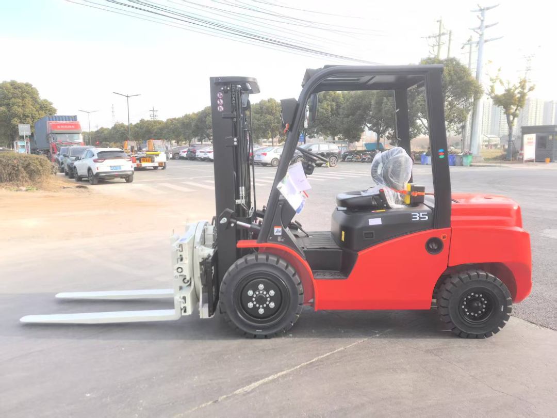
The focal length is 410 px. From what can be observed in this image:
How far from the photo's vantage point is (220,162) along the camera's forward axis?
387cm

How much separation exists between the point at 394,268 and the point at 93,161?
1775 centimetres

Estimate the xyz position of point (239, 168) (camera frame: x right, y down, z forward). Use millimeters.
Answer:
(-374, -389, 3984)

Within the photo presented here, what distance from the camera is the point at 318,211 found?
10.8 meters

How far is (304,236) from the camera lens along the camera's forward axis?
4480mm

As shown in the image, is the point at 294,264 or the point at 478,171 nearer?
the point at 294,264

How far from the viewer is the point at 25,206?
457 inches

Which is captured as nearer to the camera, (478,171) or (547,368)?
(547,368)

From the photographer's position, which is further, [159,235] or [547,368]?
[159,235]

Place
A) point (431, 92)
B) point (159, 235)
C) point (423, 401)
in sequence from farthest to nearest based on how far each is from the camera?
point (159, 235), point (431, 92), point (423, 401)

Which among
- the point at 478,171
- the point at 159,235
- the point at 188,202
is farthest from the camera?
the point at 478,171

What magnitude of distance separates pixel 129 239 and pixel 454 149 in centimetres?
3872

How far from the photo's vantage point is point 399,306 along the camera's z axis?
12.3 ft

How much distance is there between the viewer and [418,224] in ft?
12.0

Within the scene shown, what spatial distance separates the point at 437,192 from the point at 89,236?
23.6 feet

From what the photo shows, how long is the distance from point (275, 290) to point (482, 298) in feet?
6.09

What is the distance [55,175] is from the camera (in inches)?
895

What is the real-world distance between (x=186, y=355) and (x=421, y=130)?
48.2 feet

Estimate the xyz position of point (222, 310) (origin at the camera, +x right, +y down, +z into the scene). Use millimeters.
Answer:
(-512, 924, 3758)

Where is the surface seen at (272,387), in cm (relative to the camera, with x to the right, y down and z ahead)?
(-5, 130, 303)

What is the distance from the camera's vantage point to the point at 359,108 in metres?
36.6

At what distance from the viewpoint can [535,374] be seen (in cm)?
319

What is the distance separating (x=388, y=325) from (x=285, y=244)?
4.53ft
